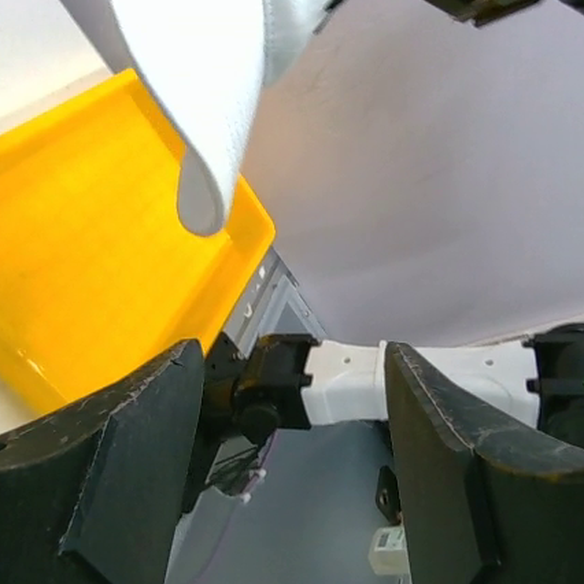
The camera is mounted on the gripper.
Question: Gust hitting the yellow tray at 43,243 on its centre-facing side: would it move left or right in the photo?
Answer: Left

Question: To keep the part of the yellow tray at 43,243 in view, which half of the photo should you cover, the right or left?
Answer: Right

